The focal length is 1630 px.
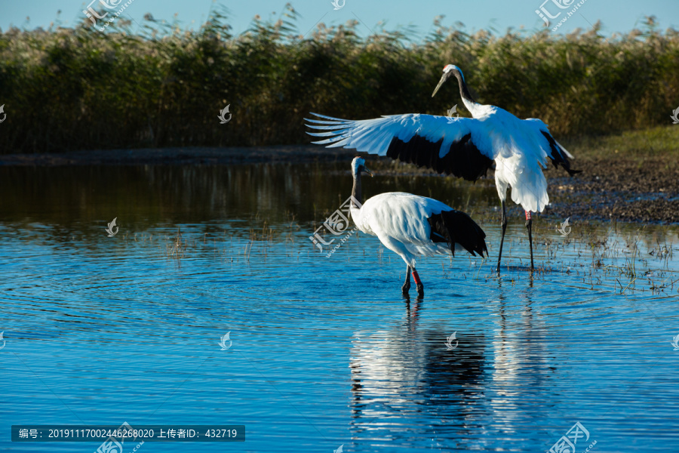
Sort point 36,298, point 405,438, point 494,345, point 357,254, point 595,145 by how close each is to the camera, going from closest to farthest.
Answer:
point 405,438, point 494,345, point 36,298, point 357,254, point 595,145

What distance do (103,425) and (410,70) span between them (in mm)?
42839

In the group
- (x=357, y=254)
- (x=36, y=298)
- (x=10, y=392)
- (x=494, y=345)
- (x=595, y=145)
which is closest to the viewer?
(x=10, y=392)

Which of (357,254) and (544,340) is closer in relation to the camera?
(544,340)

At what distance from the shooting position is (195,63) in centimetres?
4691

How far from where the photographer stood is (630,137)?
43781 mm

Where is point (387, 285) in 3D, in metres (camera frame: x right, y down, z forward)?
(0.48, 0.59, 16.20)

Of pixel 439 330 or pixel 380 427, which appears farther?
pixel 439 330

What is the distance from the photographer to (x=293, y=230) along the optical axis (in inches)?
888

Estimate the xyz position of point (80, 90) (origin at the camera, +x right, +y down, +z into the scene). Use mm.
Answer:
(-7174, -3749, 45219)

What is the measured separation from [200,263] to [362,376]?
7676 millimetres

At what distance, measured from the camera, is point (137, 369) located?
35.2ft

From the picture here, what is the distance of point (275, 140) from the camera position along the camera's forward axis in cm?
4981

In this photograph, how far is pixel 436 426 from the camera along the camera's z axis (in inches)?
345

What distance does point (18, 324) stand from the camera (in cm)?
1298

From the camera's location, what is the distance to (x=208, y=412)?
9.18 metres

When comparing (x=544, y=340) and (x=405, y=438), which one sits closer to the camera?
(x=405, y=438)

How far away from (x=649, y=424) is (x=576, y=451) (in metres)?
0.79

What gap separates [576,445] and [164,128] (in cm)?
3975

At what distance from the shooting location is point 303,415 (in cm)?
911

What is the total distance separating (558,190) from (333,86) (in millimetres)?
20586

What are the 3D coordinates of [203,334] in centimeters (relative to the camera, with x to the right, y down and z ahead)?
(-104, 82, 1249)

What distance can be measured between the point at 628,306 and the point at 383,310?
6.88 feet
